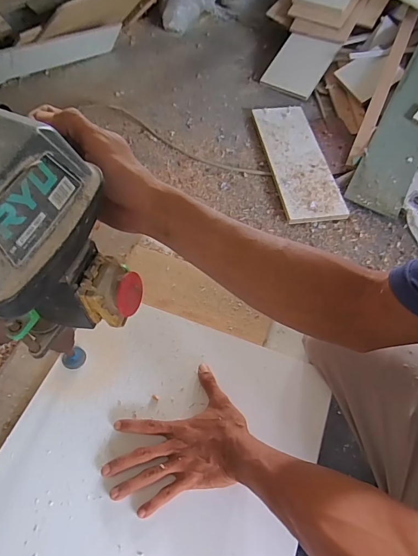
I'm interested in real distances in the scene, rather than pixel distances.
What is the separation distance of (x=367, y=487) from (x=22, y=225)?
1.116 ft

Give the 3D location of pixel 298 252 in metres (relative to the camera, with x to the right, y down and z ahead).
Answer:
(0.088, -0.022, 0.375)

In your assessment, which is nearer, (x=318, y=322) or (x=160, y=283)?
(x=318, y=322)

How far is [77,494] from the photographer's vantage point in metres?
0.43

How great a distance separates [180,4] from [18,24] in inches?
22.44

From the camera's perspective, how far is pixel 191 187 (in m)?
1.10

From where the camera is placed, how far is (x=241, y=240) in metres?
0.37

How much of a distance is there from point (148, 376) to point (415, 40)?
1.40m

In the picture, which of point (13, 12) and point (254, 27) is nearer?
point (13, 12)

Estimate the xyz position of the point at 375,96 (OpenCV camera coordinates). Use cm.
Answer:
(49.7, -53.0, 119.8)

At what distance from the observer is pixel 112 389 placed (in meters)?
0.52

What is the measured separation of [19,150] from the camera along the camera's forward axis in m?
0.26

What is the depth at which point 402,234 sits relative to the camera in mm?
1031

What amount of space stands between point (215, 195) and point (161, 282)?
0.52 metres

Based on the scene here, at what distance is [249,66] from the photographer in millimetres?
1443

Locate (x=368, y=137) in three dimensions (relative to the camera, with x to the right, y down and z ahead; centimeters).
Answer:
(46.8, -40.4, 116.6)

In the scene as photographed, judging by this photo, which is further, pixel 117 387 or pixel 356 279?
pixel 117 387

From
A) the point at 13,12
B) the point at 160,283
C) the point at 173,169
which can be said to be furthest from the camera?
the point at 13,12

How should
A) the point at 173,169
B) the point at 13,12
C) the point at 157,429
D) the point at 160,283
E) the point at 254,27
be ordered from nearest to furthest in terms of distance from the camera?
1. the point at 157,429
2. the point at 160,283
3. the point at 173,169
4. the point at 13,12
5. the point at 254,27

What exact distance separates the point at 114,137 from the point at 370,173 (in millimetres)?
946

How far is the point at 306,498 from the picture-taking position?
0.30 metres

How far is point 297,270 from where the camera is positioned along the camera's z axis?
367 millimetres

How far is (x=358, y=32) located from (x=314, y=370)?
1.29 m
